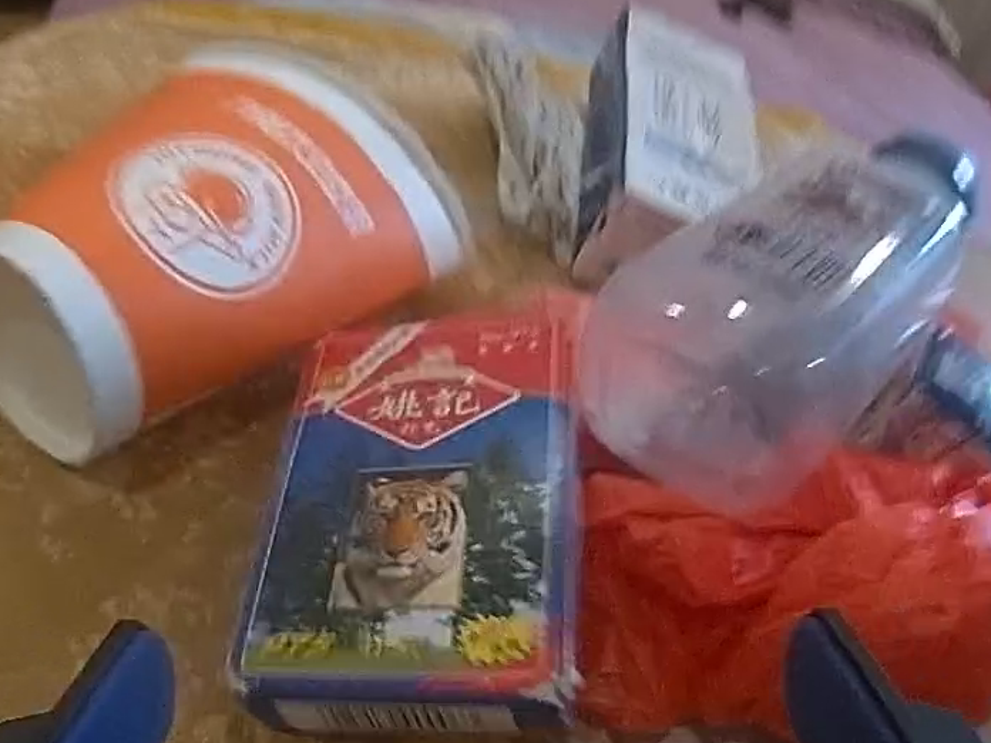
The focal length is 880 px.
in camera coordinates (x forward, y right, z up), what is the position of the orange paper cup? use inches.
(7.3, -2.0, 1.6)
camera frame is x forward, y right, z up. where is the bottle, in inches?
(6.6, 1.9, 0.3)
